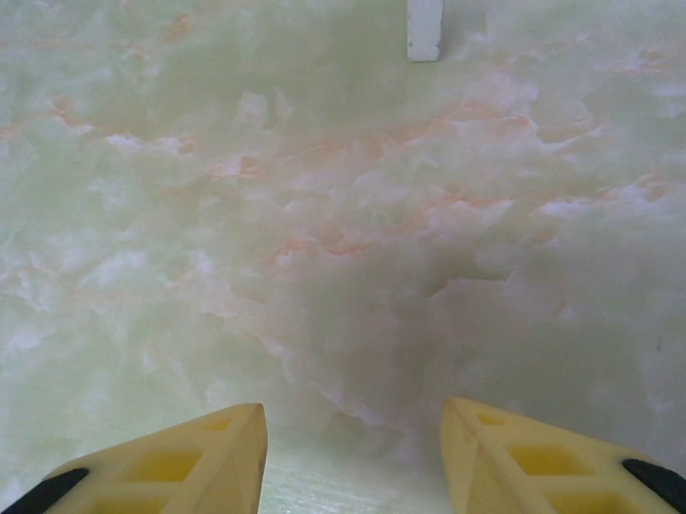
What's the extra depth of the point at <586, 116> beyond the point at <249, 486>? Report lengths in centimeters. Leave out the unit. 7.1
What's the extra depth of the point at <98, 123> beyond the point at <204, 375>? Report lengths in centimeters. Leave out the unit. 3.0
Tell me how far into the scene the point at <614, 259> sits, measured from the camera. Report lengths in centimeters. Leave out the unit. 13.9
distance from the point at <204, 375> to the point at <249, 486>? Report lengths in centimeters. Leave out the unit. 7.8
